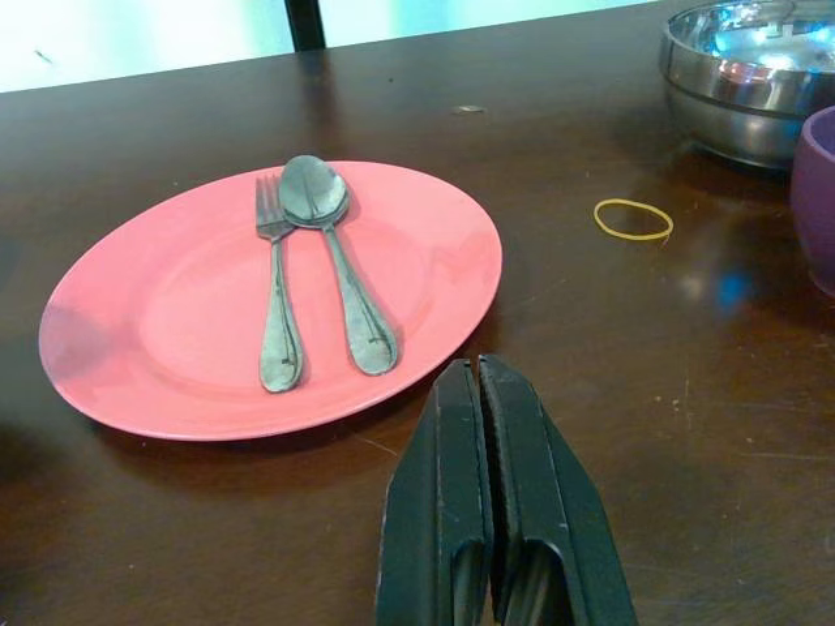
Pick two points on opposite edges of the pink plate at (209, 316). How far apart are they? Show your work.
Actual size ≈ 21.0 cm
Opposite edges: (42, 358), (500, 244)
Apparent size = √((500 − 42)² + (358 − 244)²) = 472 px
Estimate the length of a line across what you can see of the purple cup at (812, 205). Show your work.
Actual size ≈ 7.6 cm
Opposite edges: (812, 115), (812, 278)
Apparent size = 278 − 115 = 163 px
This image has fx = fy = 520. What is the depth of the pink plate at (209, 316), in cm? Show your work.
Depth = focal length × actual size / apparent size = 520 × 21.0 / 472 = 23.1 cm
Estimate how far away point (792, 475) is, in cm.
17.9
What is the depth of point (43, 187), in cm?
40.0
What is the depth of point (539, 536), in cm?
6.4
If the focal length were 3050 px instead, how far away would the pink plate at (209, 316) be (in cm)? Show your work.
Depth = focal length × actual size / apparent size = 3050 × 21.0 / 472 = 135.7 cm
